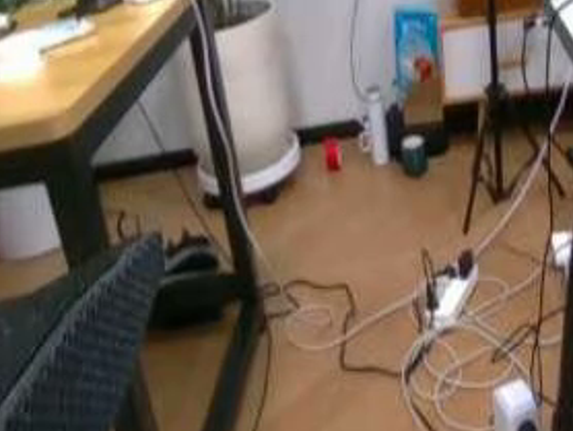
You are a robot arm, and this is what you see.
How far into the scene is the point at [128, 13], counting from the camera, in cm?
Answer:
Approx. 139.6 cm
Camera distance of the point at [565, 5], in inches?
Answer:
Approx. 29.2 in
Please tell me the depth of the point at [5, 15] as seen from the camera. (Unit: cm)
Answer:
Approx. 149.8 cm
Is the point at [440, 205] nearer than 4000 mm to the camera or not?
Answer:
Yep
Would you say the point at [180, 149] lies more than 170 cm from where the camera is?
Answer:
Yep
